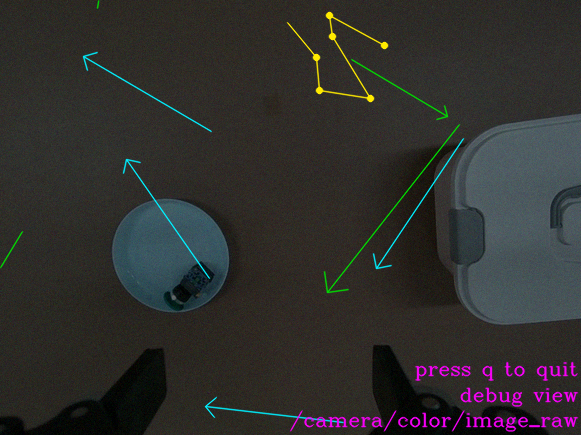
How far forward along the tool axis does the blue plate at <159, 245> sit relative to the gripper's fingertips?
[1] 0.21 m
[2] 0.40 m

2

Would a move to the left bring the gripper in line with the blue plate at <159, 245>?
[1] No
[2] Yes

2

